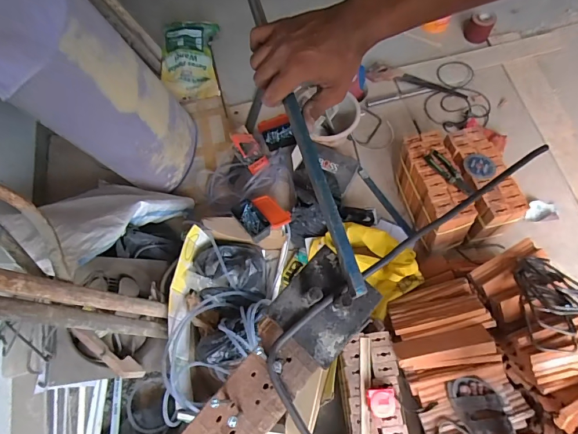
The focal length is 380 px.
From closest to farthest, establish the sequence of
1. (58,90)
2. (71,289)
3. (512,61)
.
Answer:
(71,289)
(58,90)
(512,61)

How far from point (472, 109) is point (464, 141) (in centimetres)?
39.4

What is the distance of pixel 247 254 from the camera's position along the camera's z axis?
1.220 metres

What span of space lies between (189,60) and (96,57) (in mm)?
605

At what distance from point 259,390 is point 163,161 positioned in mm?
1172

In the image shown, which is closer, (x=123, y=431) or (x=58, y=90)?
(x=58, y=90)

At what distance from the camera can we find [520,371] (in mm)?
1016

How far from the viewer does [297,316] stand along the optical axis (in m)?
0.366

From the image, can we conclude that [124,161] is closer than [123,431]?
No

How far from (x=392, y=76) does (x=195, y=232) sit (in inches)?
43.88

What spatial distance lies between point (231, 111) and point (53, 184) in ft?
2.829

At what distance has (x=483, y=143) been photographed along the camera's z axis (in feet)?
4.235

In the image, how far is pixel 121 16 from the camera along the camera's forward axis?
1486 mm

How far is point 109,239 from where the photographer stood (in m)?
1.080

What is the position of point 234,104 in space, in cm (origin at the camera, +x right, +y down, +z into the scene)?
(-23.5, -48.6, 165.9)

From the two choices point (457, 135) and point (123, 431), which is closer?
point (123, 431)

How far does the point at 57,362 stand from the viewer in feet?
3.402

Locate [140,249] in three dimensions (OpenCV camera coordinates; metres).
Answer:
(-0.487, 0.108, 1.257)

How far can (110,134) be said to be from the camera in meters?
1.177

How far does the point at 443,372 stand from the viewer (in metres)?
0.963

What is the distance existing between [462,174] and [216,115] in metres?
1.023

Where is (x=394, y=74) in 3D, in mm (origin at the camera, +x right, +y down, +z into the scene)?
(467, -628, 1688)

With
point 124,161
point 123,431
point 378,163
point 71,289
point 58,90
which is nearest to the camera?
point 71,289
